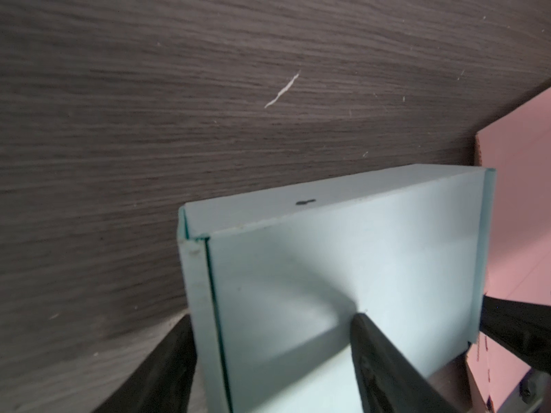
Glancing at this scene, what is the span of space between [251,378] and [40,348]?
0.081 m

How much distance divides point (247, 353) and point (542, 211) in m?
0.345

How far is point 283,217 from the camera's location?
0.239 ft

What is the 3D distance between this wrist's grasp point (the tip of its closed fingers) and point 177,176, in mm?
71

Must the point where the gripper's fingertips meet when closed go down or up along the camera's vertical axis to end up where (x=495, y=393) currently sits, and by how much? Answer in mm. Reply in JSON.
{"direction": "down", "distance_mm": 151}

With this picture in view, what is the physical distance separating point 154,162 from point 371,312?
107 millimetres

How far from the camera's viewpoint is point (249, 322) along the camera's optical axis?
0.074m

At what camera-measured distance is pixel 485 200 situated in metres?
0.124

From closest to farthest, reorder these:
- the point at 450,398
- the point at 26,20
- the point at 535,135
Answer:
the point at 26,20, the point at 535,135, the point at 450,398

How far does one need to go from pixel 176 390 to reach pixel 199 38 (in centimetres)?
12.1

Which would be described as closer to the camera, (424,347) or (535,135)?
(424,347)

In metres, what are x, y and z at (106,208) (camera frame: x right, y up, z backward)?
(-0.065, 0.000, -0.088)

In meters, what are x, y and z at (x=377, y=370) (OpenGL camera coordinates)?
(0.032, -0.048, -0.075)

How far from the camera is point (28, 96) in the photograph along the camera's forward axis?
7.3cm

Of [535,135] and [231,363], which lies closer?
[231,363]

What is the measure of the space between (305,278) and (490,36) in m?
0.219

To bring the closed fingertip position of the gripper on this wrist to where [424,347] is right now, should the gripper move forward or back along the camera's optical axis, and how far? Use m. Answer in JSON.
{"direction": "forward", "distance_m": 0.028}

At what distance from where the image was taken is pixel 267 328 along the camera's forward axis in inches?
3.04

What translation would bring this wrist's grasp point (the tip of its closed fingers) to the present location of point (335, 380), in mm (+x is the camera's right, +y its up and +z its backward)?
(26, -19, 0)

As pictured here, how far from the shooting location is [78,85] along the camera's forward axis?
7.7 centimetres

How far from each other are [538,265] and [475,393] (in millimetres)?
161

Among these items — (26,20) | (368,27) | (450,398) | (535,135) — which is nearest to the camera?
(26,20)

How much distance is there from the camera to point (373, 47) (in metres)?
0.125

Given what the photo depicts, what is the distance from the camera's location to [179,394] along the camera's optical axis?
0.082 metres

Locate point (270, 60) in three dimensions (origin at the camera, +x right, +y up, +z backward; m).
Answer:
(-0.002, 0.063, -0.103)

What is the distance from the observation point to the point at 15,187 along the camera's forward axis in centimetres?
7.6

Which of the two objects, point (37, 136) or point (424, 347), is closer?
point (37, 136)
